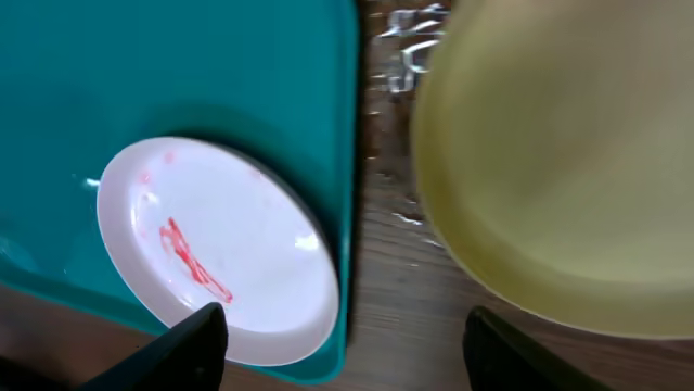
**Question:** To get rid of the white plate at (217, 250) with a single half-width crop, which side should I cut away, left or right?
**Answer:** left

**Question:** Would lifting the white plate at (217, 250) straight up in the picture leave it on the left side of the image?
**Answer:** yes

